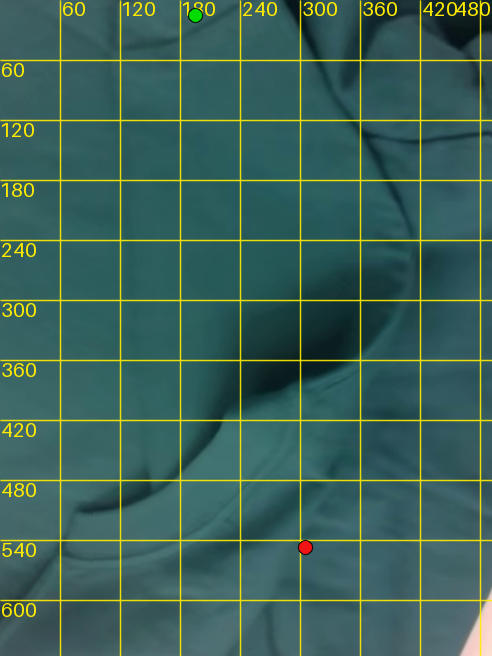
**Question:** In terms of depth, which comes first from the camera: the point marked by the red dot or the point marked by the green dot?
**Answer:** point marked by the green dot

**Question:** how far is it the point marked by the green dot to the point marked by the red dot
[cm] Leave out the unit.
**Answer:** 22.7

